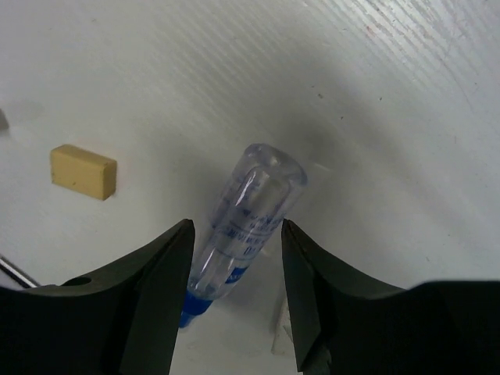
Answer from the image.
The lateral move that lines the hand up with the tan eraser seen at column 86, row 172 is 8.3 cm left.
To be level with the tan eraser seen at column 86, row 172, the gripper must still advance 3.1 cm.
